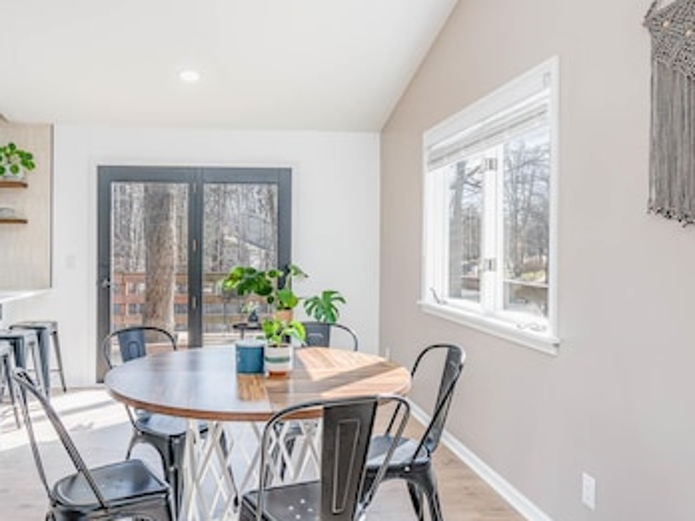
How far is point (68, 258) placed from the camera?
4.80 meters

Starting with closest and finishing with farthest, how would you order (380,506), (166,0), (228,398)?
(228,398)
(380,506)
(166,0)

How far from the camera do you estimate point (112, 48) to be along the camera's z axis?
12.7ft

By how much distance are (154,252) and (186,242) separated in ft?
0.93

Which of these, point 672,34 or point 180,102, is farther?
point 180,102

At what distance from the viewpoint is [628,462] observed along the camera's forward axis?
221 centimetres

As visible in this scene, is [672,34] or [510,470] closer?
[672,34]

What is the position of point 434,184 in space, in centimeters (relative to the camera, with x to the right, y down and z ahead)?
(58, -53, 421)

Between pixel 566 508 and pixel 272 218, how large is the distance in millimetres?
3364

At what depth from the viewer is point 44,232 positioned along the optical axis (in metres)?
4.78

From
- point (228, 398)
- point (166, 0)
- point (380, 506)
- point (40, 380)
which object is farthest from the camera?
point (40, 380)

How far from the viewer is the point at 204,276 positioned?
5062 mm

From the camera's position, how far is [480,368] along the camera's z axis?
337 cm

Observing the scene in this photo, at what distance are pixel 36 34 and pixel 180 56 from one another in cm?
93

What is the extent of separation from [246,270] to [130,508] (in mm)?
899

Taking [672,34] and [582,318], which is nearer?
[672,34]

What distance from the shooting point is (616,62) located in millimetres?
2272

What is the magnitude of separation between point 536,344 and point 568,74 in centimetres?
116

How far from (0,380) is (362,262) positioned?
3012mm

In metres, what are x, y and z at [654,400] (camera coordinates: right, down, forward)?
(1.00, 0.46, 2.10)

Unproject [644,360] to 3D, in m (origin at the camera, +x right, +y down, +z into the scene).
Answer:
(0.99, 0.34, 2.15)

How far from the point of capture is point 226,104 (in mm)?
4678

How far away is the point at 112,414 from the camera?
4.13 m
